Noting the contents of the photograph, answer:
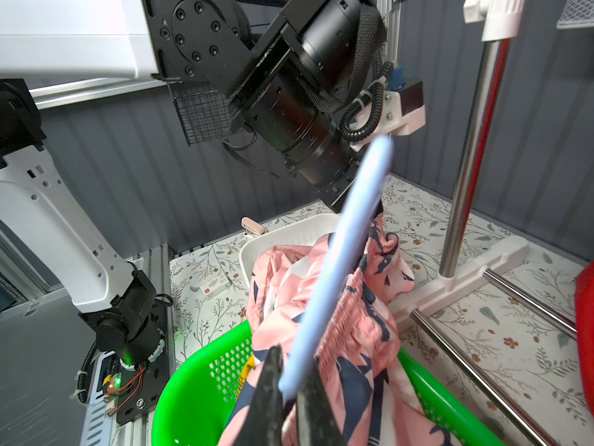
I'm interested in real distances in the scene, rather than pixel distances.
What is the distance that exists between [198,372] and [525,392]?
41.1 centimetres

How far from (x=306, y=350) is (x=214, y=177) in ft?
2.139

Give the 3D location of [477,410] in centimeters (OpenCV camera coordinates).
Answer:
(22.1, 21.4, 31.3)

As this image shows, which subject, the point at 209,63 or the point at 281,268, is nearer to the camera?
the point at 209,63

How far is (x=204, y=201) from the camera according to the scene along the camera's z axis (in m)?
0.678

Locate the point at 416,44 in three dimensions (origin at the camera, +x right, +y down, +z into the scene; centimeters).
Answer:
(31.2, -43.6, 65.0)

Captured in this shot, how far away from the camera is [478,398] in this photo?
1.053 ft

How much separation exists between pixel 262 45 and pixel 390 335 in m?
0.253

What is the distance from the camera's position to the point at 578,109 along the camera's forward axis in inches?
16.87

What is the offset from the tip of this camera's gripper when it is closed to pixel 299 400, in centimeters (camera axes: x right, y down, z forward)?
(0.2, -0.2, -2.3)

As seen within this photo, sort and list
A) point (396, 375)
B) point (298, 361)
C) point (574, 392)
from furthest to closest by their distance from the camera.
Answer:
1. point (574, 392)
2. point (396, 375)
3. point (298, 361)

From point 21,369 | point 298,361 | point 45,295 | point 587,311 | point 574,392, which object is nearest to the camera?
point 298,361

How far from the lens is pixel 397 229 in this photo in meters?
0.611

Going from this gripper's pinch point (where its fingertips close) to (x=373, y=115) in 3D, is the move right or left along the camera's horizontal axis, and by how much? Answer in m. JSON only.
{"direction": "right", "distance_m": 0.069}

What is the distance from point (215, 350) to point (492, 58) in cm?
43.5

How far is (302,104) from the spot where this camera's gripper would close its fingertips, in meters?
0.179

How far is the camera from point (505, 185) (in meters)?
0.567

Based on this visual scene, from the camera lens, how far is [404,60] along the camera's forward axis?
695mm

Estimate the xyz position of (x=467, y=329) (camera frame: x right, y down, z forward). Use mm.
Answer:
(265, 154, 395)

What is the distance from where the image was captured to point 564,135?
45.4 cm

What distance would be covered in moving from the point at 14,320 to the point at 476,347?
2.931ft

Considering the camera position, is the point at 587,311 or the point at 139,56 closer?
the point at 139,56

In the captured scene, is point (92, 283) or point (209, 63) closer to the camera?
point (209, 63)

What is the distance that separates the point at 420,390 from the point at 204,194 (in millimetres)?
605

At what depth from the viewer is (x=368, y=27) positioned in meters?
0.174

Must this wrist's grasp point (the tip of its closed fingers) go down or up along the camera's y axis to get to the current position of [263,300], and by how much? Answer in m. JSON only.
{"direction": "down", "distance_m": 0.034}

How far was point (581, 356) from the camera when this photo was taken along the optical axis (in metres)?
0.286
